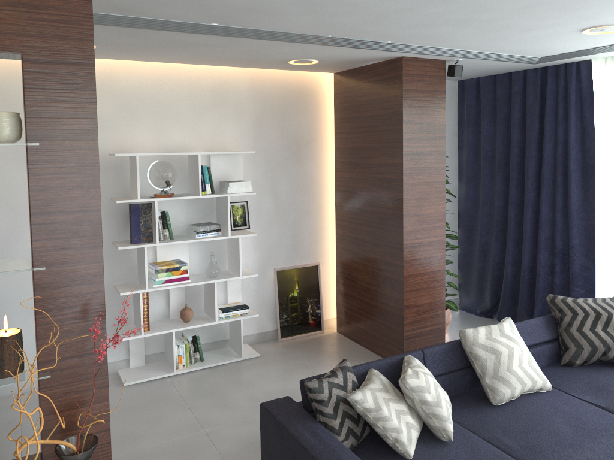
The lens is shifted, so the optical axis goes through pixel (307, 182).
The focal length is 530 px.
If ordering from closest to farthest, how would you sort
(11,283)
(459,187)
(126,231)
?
(11,283)
(126,231)
(459,187)

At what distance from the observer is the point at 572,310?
12.2ft

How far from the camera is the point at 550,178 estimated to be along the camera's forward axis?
4.93 meters

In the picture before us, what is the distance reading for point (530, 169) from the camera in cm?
507

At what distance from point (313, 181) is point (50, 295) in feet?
12.7

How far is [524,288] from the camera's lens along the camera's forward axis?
5.19 m

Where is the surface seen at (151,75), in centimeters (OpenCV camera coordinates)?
(-129, -90, 440)

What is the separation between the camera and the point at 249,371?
173 inches

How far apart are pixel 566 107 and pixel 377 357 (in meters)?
2.81

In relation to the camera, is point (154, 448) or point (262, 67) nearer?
point (154, 448)

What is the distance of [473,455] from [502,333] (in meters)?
0.91

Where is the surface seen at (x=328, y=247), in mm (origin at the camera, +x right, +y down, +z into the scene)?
(214, 653, 5323)

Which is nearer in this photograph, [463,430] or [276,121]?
[463,430]

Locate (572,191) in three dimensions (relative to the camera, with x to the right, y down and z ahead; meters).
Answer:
(2.36, 0.08, 4.72)

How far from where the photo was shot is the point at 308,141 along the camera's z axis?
5.15 metres

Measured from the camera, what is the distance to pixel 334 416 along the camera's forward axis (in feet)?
8.53

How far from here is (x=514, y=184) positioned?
207 inches

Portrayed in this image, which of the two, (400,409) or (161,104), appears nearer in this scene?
(400,409)

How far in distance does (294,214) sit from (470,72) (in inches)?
87.0

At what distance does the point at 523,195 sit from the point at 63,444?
4.83m

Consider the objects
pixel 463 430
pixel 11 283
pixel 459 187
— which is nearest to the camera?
pixel 463 430

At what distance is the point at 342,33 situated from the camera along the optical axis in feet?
10.8

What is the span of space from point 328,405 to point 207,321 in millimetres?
2102
